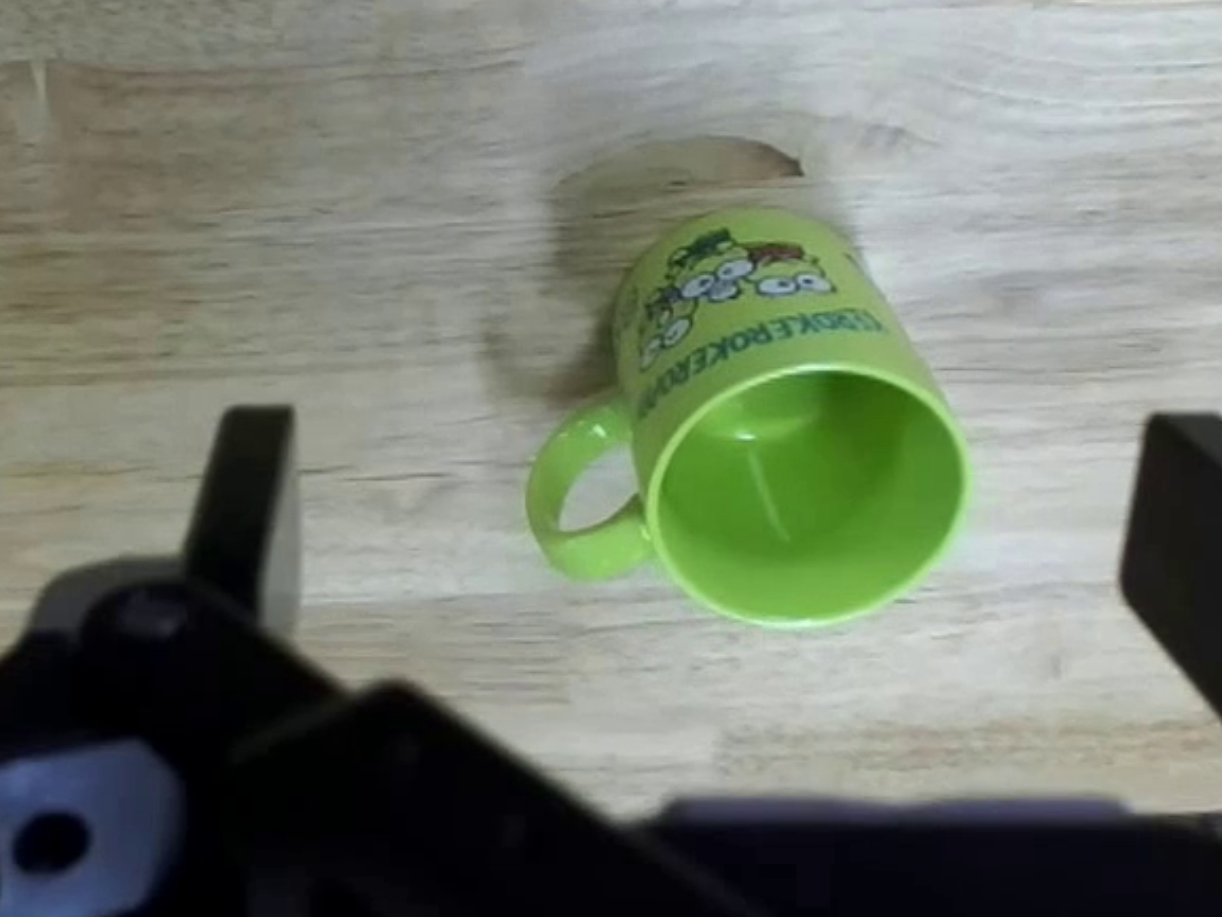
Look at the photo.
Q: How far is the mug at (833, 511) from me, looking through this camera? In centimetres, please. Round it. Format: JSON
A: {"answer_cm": 46}
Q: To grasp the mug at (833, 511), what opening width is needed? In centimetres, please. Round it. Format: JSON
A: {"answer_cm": 9}
